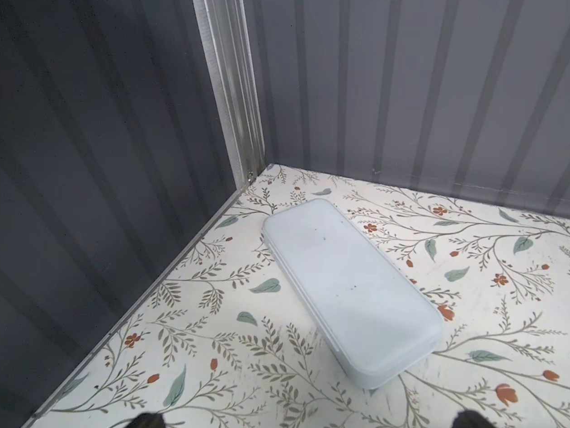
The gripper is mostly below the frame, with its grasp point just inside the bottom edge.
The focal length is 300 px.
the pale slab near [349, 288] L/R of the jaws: Right.
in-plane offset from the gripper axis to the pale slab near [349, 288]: Right 1.6 inches / down 2.4 inches.
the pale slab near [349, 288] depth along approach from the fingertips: 6.6 inches.
